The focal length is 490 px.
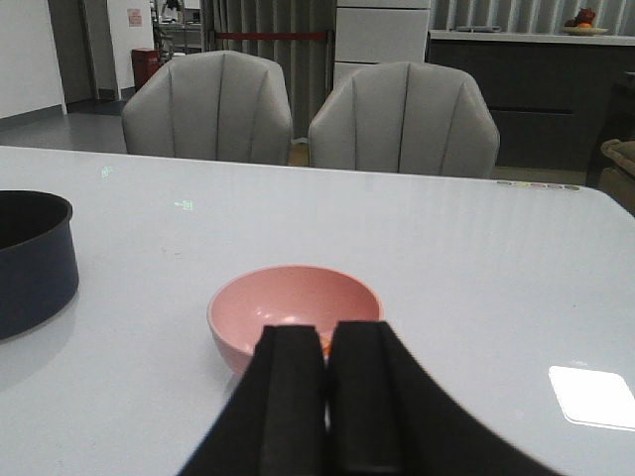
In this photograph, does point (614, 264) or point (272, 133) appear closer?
point (614, 264)

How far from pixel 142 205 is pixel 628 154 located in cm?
139.7

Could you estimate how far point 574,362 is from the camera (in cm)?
42.1

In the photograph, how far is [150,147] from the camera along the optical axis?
54.33 inches

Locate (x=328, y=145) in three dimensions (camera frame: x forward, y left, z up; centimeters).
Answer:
(126.8, -3.7, 21.2)

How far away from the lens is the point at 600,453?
1.084 ft

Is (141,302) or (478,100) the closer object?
(141,302)

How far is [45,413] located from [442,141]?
1123 mm

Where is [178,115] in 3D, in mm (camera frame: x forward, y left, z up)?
(1412, 393, 320)

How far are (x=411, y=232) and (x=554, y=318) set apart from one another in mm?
226

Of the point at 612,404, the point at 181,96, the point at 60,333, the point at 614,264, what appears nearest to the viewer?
the point at 612,404

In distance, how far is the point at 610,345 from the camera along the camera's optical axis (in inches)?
17.46

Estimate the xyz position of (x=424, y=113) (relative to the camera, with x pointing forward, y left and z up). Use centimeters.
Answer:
(129.4, -28.9, 29.9)

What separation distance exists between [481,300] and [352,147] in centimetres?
85.8

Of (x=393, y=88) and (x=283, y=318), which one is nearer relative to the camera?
(x=283, y=318)

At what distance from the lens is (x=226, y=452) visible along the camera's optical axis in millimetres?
70

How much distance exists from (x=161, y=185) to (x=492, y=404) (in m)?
0.629

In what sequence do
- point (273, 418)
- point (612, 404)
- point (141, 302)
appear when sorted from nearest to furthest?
1. point (273, 418)
2. point (612, 404)
3. point (141, 302)

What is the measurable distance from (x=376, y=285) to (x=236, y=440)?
0.469 m

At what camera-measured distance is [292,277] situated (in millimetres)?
449

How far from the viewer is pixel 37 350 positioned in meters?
0.416

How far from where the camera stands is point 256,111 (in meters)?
1.366

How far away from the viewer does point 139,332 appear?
0.443 metres
